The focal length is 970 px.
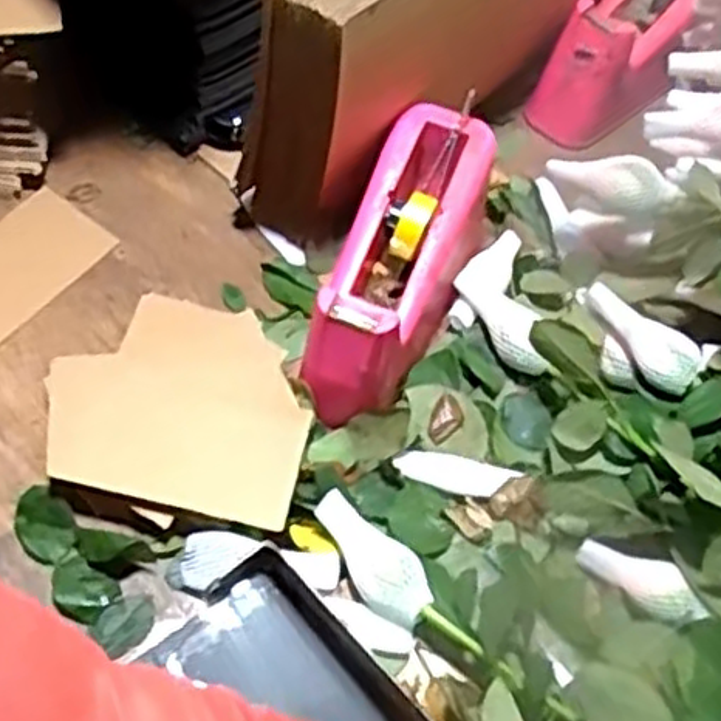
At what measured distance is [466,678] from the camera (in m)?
0.517

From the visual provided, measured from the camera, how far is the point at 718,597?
0.550 meters

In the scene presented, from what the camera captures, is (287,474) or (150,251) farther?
(150,251)

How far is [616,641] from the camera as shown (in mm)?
549

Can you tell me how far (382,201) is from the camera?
1.982 feet

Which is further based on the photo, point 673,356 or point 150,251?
point 150,251

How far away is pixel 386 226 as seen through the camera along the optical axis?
1.959 ft

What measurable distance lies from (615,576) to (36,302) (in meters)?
0.399

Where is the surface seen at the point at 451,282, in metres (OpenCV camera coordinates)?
(0.059, -0.051, 0.636)

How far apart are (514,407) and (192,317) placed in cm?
21.1

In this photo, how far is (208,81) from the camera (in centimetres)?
66.9

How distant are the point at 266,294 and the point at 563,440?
0.219 m

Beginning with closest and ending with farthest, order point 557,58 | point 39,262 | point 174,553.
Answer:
point 174,553, point 39,262, point 557,58

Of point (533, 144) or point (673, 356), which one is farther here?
point (533, 144)

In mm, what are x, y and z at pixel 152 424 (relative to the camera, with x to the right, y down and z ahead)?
(-124, 38, 578)

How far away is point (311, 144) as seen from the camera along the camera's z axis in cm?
63.7

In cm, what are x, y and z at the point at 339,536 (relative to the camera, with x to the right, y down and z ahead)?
(-1.2, 9.5, 53.6)

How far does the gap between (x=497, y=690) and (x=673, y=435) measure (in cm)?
20.3

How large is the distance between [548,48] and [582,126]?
0.217 feet

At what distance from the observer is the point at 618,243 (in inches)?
25.67

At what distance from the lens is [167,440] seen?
1.877ft

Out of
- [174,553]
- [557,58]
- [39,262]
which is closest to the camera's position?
[174,553]

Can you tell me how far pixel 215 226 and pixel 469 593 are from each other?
1.059 ft
